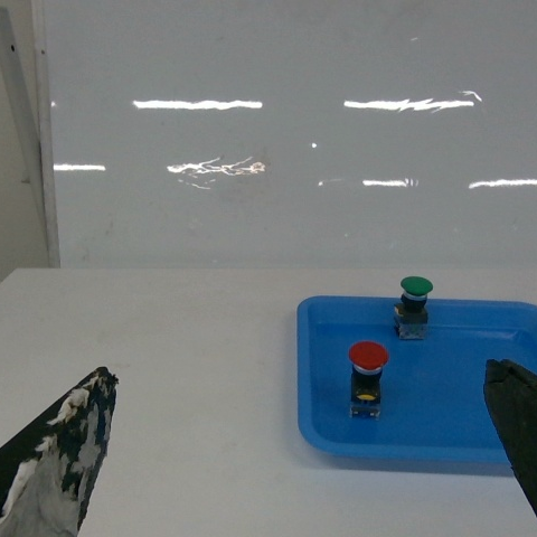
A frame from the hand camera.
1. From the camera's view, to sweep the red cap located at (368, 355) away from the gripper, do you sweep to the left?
No.
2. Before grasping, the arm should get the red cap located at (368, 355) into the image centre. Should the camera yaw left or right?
Right.
